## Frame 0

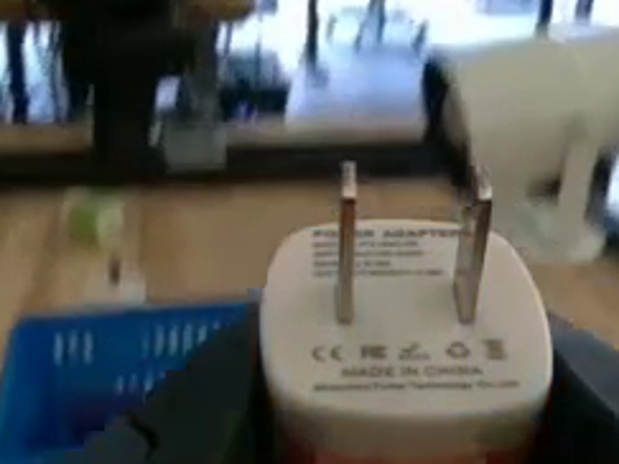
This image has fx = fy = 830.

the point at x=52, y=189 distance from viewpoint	0.69 meters
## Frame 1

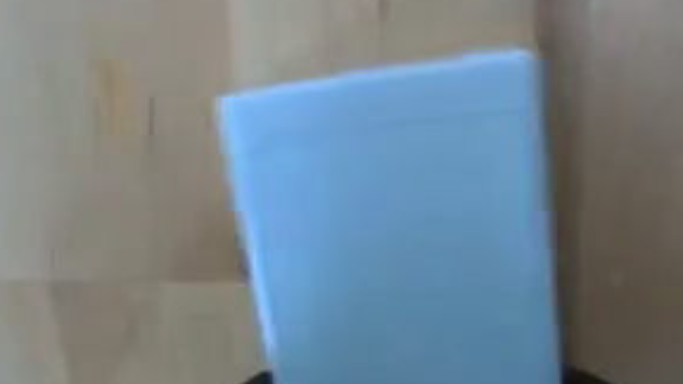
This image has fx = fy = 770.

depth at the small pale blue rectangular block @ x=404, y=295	0.09 meters
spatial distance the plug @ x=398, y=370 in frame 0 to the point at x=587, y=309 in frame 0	0.49 meters
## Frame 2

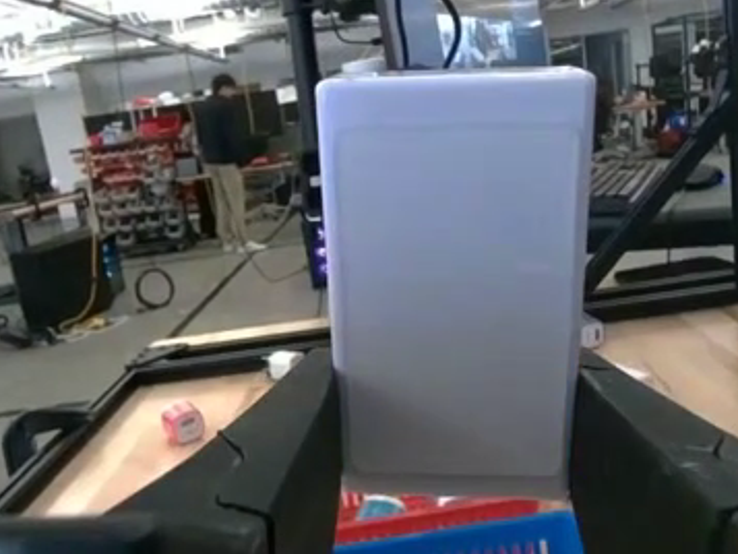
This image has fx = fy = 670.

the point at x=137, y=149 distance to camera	4.96 meters
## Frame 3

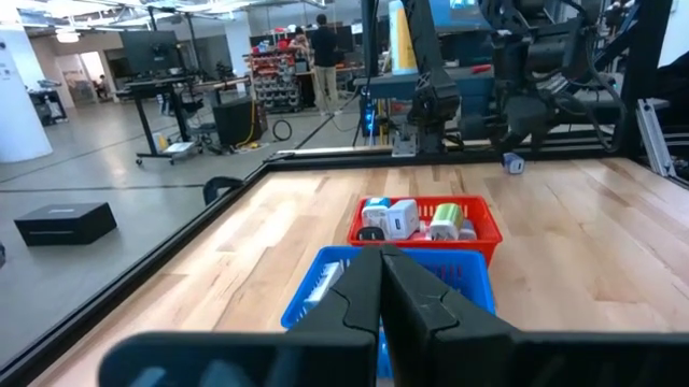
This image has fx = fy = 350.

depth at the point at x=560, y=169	0.63 meters
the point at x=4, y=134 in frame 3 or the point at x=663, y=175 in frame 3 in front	The point at x=663, y=175 in frame 3
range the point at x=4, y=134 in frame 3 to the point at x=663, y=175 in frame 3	5.67 meters
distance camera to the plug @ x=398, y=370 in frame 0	0.08 meters
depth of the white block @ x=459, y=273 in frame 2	0.09 meters
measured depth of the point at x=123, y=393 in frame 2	0.75 meters
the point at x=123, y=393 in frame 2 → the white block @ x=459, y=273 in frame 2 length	0.73 meters
